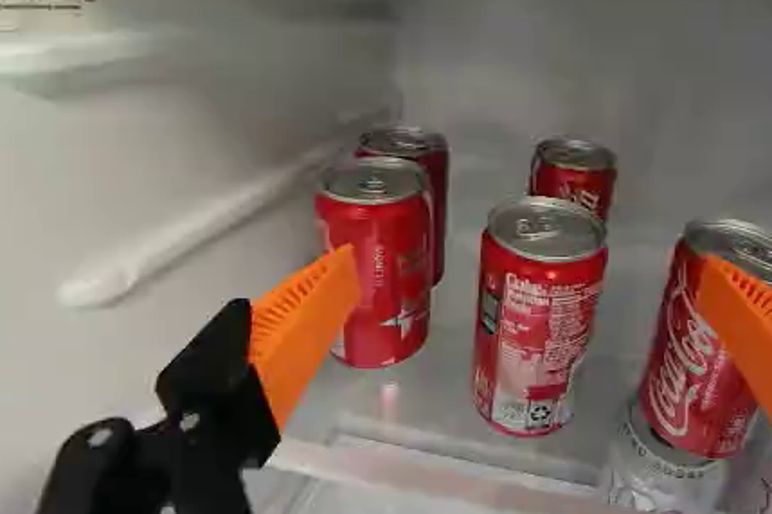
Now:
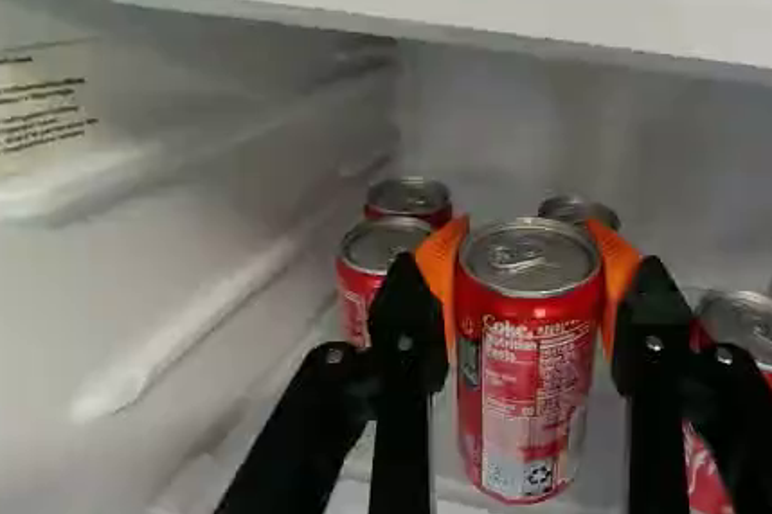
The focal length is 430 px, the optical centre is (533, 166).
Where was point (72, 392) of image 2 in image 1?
[60, 274]
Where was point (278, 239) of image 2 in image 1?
[270, 170]
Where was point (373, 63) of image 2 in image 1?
[372, 9]
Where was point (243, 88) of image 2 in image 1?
[240, 2]
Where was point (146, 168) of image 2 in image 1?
[141, 58]
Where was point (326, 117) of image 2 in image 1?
[324, 53]
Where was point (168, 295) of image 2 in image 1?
[161, 197]
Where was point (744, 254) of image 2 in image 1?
[744, 210]
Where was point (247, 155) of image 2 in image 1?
[243, 72]
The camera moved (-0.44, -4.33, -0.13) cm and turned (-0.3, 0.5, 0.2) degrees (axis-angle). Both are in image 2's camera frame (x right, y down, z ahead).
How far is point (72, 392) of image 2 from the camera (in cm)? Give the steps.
Same point in image 1: (60, 274)
Lens distortion: too large to triangulate
Depth ≈ 15.0 cm
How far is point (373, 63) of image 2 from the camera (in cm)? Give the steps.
Same point in image 1: (372, 9)
Lens distortion: small
Corrected for the turn = (372, 9) rotated by (0.3, -0.5, -0.2) degrees = (367, 6)
Disparity in y = 6 - 63 = -57 px
Pixels from centre = 6 - 166 = -160 px
Depth = (focal length · move down - pixels from centre · move ahead) / disparity = (430 · (-4.33) - (-160) · (-0.13)) / (-57) = (-1861.9 - 20.8) / (-57) = -1882.7 / (-57) = 33.0 cm
